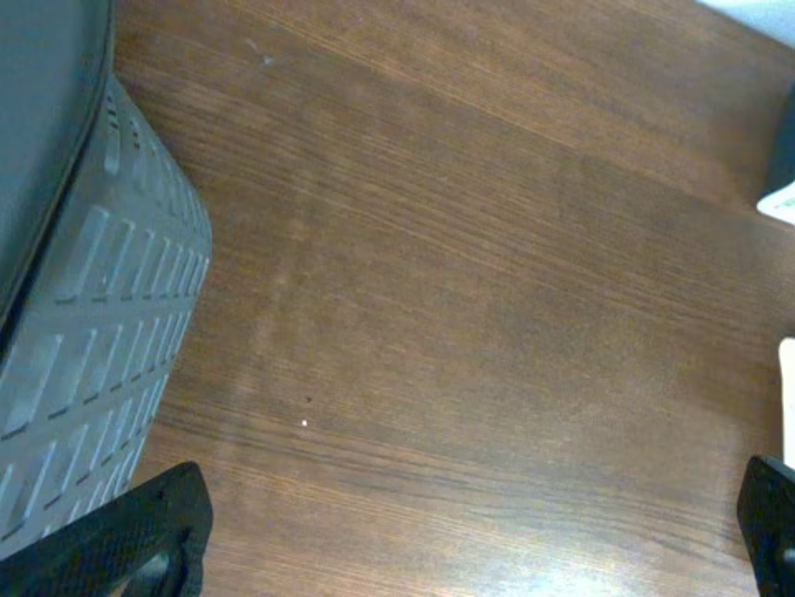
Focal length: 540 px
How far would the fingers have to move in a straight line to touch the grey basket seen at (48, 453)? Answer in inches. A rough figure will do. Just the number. 6
